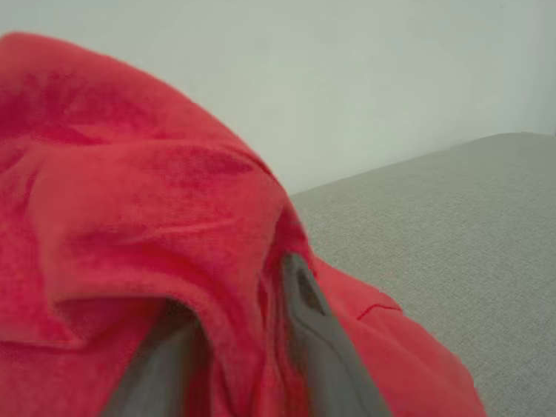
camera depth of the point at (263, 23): 41.5 cm
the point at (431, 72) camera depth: 55.3 cm
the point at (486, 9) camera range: 55.0 cm
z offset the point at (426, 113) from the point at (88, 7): 25.6 cm
